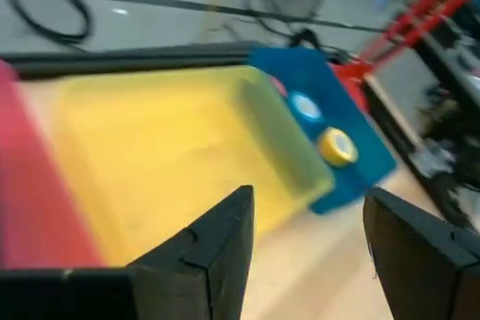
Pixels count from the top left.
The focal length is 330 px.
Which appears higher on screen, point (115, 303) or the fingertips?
the fingertips
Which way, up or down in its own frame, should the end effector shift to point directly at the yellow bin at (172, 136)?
down
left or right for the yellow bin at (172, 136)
left
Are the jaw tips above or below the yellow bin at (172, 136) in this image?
below
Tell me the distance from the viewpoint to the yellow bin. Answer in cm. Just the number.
38.0
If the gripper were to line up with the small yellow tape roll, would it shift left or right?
right
